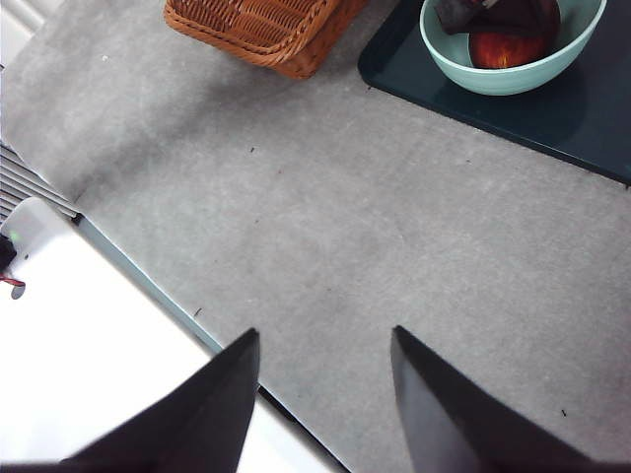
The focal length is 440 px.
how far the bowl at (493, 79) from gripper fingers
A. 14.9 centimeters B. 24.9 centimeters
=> B.
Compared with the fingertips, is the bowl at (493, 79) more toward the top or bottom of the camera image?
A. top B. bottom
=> A.
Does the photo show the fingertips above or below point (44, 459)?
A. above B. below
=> A.
